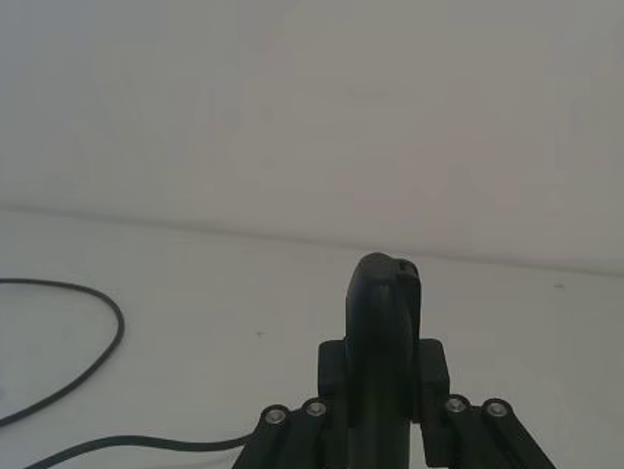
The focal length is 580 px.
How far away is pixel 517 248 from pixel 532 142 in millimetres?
109

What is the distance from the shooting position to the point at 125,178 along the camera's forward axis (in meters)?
0.65

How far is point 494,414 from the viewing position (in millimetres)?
139

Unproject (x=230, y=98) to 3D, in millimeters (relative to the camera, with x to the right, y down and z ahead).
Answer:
(-80, -135, 581)

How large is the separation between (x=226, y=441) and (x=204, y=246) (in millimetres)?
280

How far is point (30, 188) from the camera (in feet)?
2.24

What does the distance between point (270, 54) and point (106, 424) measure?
1.171 feet

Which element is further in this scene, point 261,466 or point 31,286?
point 31,286

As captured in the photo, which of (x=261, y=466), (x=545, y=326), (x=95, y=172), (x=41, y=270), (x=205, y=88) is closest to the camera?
(x=261, y=466)

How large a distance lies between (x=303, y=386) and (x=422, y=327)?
117 millimetres

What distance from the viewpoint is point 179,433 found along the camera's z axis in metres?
0.35

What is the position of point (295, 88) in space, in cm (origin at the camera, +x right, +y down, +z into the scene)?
(-1.6, -14.1, 56.1)

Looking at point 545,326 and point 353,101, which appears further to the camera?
point 353,101

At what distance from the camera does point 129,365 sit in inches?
16.13

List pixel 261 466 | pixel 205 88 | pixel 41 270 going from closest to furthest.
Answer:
pixel 261 466 < pixel 41 270 < pixel 205 88

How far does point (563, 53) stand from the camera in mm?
490

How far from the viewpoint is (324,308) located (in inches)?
18.77

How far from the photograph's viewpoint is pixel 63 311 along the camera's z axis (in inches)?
18.66

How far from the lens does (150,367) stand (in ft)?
1.34

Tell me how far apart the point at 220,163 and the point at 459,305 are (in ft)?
0.95

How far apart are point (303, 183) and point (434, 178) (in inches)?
5.27

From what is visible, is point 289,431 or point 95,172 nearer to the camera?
point 289,431

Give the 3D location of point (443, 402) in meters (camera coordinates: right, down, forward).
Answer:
(0.034, 0.044, 0.147)
